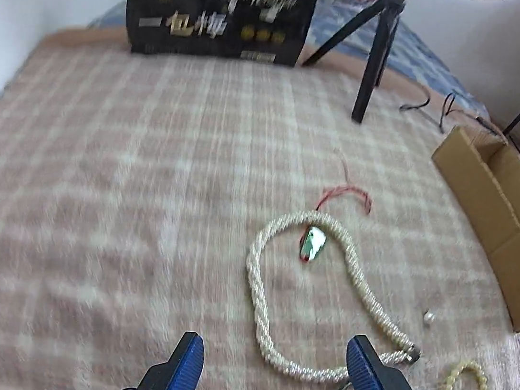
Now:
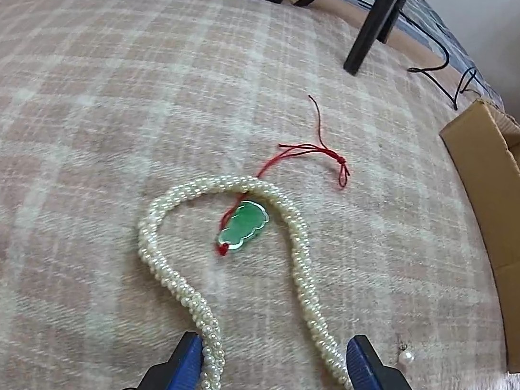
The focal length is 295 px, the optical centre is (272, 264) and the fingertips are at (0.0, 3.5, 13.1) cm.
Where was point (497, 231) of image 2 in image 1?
[485, 225]
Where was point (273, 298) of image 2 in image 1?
[339, 286]
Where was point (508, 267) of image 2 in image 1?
[497, 250]
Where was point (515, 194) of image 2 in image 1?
[492, 194]
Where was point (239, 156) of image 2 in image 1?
[301, 199]
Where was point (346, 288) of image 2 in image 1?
[382, 275]
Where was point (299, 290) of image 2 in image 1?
[354, 279]
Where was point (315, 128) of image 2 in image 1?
[343, 173]
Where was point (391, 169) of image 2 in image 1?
[398, 194]
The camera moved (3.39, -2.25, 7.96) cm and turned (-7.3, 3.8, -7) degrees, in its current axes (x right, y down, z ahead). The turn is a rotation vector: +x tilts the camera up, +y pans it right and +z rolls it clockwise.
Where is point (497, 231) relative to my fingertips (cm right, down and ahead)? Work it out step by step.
Same point in image 1: (485, 225)
Lens distortion: too large to triangulate
Estimated depth ≈ 20.1 cm
Right of the camera ≈ 19.7 cm
Down from the camera ≈ -2.9 cm
Offset = (right, down, depth) − fingertips = (19.7, -2.9, 20.1) − (0.0, 3.5, 13.1) = (19.7, -6.4, 7.0) cm
Between the fingers? no
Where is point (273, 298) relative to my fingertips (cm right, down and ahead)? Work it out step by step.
Same point in image 1: (339, 286)
Lens distortion: small
Without the rotation = (339, 286) rotated by (7.3, -3.8, 7) degrees = (318, 255)
Disparity in x = 318 − 273 = 45 px
Pixels from centre = 318 − 272 = 46 px
Depth = (focal length × move right − pixels from centre × move ahead) / disparity = (295 × 3.39 − 46 × 7.96) / 45 = (1000.05 − 366.16) / 45 = 633.89 / 45 = 14.1 cm
Right of the camera = (x − centre x) × depth / focal length = (273 − 272) × 14.1 / 295 = 0.0 cm
Down from the camera = (y − centre y) × depth / focal length = (298 − 264) × 14.1 / 295 = 1.6 cm
Offset = (right, down, depth) − fingertips = (0.0, 1.6, 14.1) − (0.0, 3.5, 13.1) = (0.0, -1.9, 1.0) cm
Between the fingers? no
